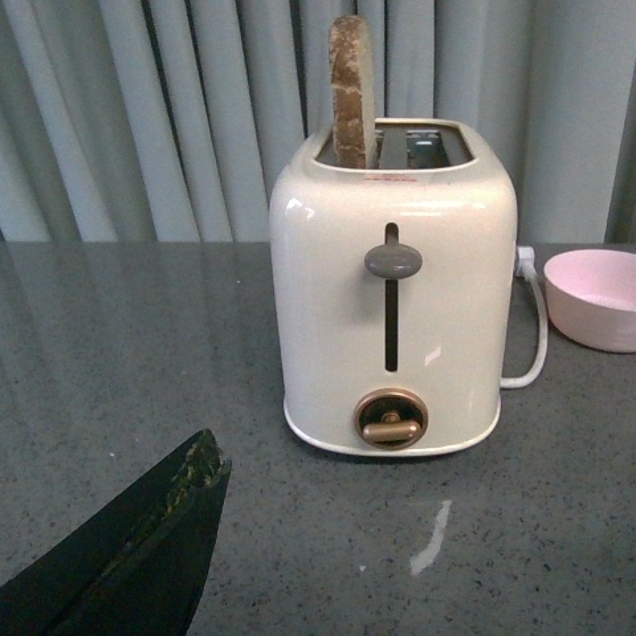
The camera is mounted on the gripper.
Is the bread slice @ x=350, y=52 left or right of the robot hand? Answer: left
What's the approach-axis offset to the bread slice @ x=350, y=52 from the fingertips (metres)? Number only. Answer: 0.237
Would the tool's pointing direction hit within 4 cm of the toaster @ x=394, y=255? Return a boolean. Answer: True
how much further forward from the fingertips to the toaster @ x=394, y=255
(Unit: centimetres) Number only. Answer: 12.6
